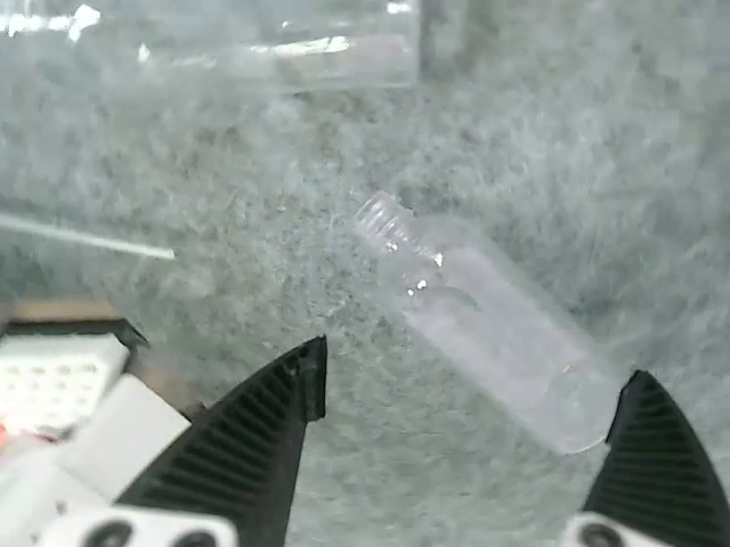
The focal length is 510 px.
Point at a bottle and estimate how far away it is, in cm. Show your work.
Location: (454, 290)
Opposite edges: (451, 359), (524, 276)
Apparent span = √((524 - 451)² + (359 - 276)²) = 111 px
Actual span ≈ 4.5 cm
Distance = focal length · actual span / apparent span = 510 · 4.5 / 111 = 20.7 cm
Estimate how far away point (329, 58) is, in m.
0.165
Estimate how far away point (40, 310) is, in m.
0.204
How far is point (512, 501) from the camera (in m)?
0.241
